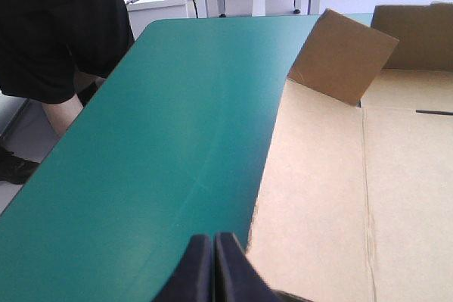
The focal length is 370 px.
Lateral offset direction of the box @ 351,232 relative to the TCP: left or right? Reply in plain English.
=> The side of the gripper that the box @ 351,232 is on is the right.
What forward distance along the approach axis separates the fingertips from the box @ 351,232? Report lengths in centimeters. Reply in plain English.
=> The gripper's remaining advance to be level with the box @ 351,232 is 18.1 cm.
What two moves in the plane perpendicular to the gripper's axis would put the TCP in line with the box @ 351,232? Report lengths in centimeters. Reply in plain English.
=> The sideways and vertical offset from the gripper's axis to the box @ 351,232 is 12.4 cm to the right and 10.0 cm down.
